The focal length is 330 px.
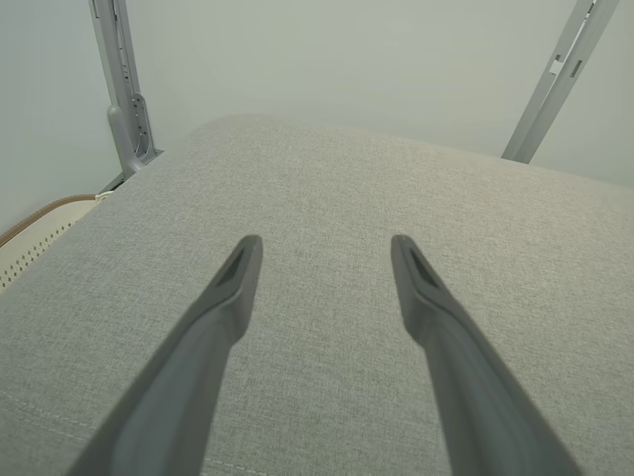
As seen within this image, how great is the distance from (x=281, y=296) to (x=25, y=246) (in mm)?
551

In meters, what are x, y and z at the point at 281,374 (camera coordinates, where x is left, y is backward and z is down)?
(0.023, -0.209, 0.088)

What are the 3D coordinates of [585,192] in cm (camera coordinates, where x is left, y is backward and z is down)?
(-37.4, -43.6, -6.3)

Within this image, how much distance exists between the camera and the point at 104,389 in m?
0.194

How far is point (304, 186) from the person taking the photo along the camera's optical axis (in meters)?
0.350

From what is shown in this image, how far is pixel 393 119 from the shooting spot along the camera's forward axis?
2.581ft

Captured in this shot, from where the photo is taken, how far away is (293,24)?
697 millimetres

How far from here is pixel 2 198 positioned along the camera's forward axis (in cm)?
49.7

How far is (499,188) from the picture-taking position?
401mm

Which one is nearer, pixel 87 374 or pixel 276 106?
pixel 87 374

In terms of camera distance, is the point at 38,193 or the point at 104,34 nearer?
the point at 38,193

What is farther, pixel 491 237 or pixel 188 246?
pixel 491 237

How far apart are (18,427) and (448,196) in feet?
1.347

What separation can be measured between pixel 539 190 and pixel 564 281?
7.00 inches

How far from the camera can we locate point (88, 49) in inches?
24.94

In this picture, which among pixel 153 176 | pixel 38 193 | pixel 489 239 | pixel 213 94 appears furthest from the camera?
pixel 213 94

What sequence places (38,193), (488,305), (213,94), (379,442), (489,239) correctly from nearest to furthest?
1. (379,442)
2. (488,305)
3. (489,239)
4. (38,193)
5. (213,94)

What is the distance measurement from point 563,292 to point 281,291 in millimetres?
242

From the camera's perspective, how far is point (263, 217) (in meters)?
0.306

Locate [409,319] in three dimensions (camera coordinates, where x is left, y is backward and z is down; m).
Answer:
(-0.024, -0.084, 0.021)

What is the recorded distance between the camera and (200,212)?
1.001ft

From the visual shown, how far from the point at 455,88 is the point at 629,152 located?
1.489 ft

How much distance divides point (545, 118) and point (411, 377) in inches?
30.99
